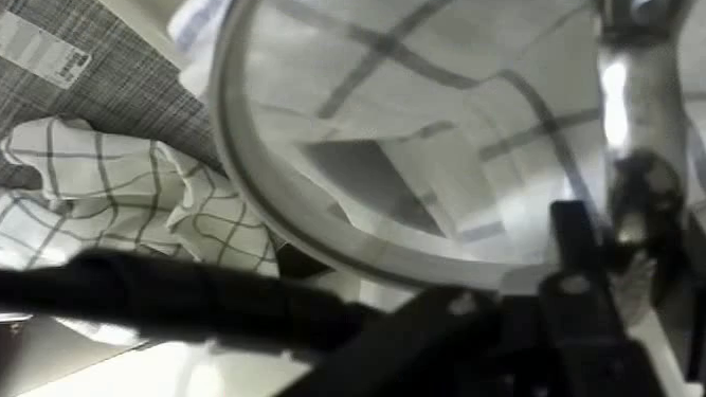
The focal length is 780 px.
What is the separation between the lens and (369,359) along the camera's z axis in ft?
0.36

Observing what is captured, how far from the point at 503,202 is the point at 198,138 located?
476mm

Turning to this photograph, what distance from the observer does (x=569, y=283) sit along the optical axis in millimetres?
130

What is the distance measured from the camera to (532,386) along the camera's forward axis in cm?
9.9

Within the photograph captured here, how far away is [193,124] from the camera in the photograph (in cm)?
66.8

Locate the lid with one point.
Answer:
[458, 125]

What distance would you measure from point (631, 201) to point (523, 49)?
58 mm

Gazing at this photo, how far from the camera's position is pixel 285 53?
0.609 ft

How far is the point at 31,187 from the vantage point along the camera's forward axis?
72.1 cm

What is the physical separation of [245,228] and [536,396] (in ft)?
2.22

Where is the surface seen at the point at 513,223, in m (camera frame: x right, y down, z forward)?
(0.052, 0.008, 0.248)

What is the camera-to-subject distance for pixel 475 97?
0.21 m

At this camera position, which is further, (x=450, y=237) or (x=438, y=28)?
(x=450, y=237)

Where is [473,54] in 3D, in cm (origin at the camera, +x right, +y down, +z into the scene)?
(3.1, -3.6, 19.4)

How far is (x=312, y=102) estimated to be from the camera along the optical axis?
7.91 inches

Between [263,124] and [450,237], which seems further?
[450,237]

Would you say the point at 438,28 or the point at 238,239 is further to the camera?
the point at 238,239
